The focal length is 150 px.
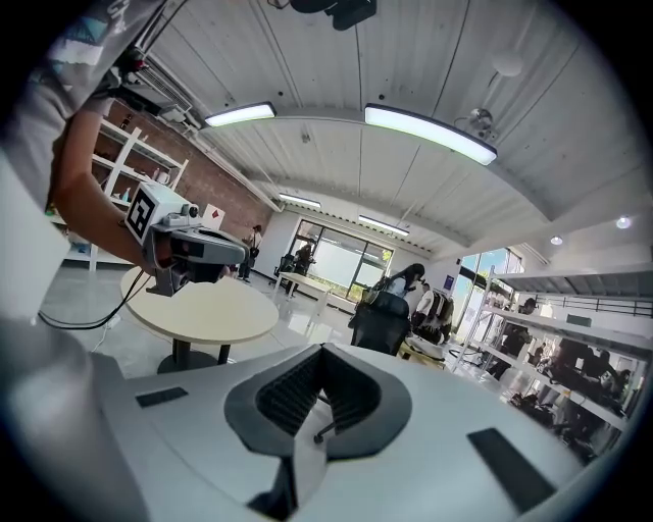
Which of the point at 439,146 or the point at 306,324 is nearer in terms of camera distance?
the point at 439,146

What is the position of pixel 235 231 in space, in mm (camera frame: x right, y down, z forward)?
(-2687, -1051, 4338)

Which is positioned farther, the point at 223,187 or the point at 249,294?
the point at 223,187

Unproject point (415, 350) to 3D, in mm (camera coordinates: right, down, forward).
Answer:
(947, 855, 1309)

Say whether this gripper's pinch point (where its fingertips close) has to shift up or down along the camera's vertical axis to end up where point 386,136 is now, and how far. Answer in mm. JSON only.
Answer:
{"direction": "up", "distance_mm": 1674}

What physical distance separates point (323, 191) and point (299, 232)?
2053 millimetres

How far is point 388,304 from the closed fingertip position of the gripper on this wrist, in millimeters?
1337

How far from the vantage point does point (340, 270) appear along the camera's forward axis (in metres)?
5.090

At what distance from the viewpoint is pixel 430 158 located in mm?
1522

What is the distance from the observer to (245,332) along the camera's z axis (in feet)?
2.243

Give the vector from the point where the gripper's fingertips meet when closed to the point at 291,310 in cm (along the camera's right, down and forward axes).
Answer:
(-72.4, 99.9, 341.6)

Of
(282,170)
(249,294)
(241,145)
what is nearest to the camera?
(249,294)

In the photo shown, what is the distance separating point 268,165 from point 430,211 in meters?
3.793

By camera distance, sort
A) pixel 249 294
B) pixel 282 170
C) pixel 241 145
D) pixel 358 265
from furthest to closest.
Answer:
1. pixel 358 265
2. pixel 282 170
3. pixel 241 145
4. pixel 249 294

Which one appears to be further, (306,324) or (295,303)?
(295,303)

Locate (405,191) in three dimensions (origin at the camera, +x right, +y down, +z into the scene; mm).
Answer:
(1518, -1366, 2453)

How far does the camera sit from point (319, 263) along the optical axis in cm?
519.5

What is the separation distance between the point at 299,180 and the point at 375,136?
2.421 meters

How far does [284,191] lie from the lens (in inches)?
170.11

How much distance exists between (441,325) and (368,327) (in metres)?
4.869

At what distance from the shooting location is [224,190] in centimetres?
343.5

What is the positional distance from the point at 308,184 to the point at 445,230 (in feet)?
11.290

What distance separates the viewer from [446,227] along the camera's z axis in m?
2.895

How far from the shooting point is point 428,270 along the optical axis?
457.1 centimetres

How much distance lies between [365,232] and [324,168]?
105.32 inches

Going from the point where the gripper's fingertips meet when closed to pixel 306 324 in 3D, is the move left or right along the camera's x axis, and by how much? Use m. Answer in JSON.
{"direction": "left", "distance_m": 0.321}

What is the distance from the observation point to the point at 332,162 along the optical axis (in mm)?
2490
